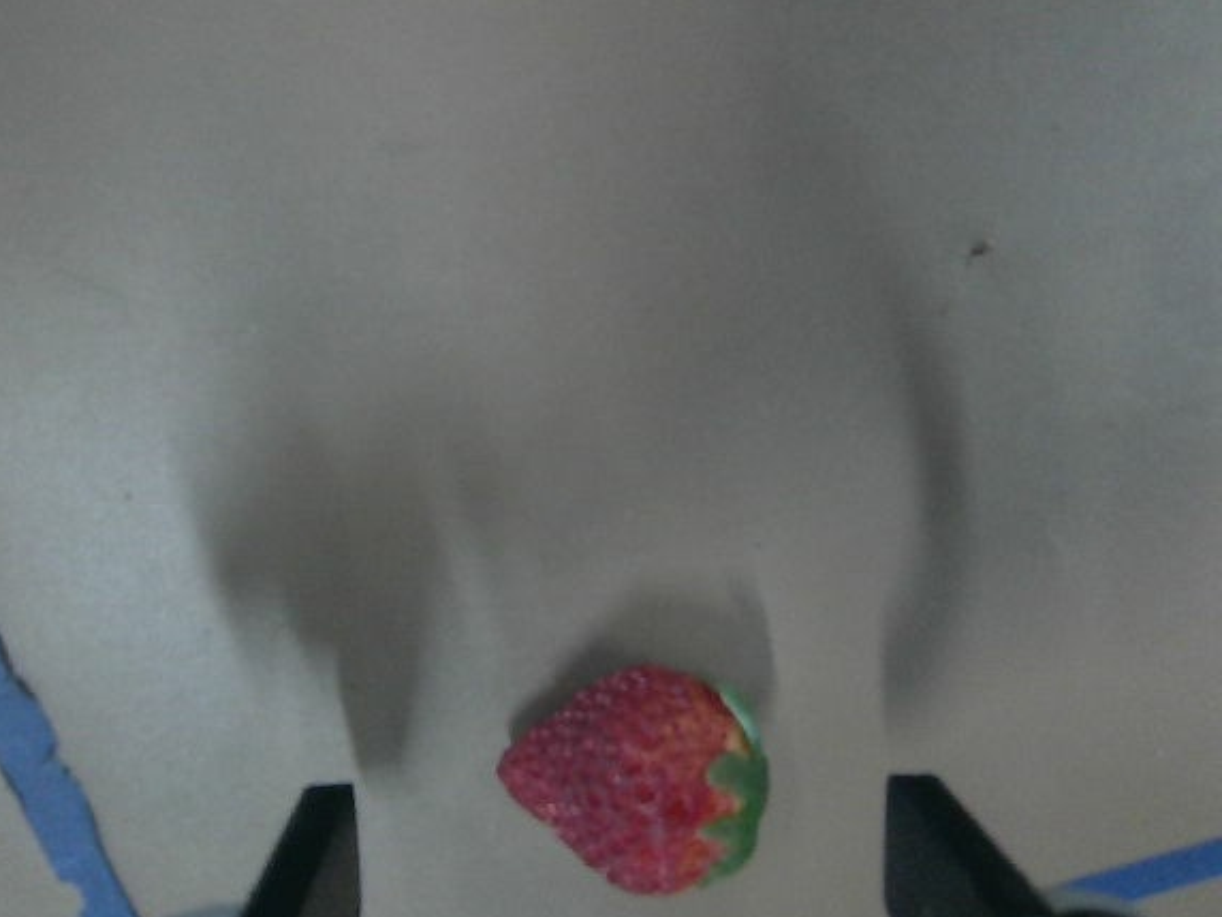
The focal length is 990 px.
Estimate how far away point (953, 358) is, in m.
0.145
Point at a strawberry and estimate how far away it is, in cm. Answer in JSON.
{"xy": [646, 772], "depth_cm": 13.6}
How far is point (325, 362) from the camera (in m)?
0.134
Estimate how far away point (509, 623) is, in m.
0.153
